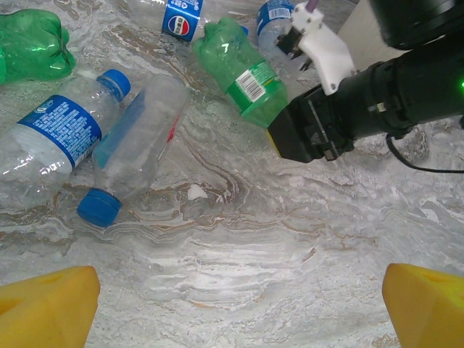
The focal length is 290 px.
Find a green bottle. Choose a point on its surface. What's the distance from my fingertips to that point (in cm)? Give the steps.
Where the fingertips would meet: pixel (239, 281), depth: about 9.3 cm
Green bottle: pixel (242, 72), depth: about 30.2 cm
Ahead = object depth - fingertip depth = 30.2 - 9.3 = 20.9 cm
Right of the fingertips: about 0.6 cm
Down from the fingertips: about -14.3 cm
Total distance = sqrt(ahead^2 + right^2 + down^2) = sqrt(20.9^2 + 0.6^2 + (-14.3)^2) = 25.3 cm
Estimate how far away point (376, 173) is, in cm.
42.5
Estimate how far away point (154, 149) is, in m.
0.258
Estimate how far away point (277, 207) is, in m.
0.339
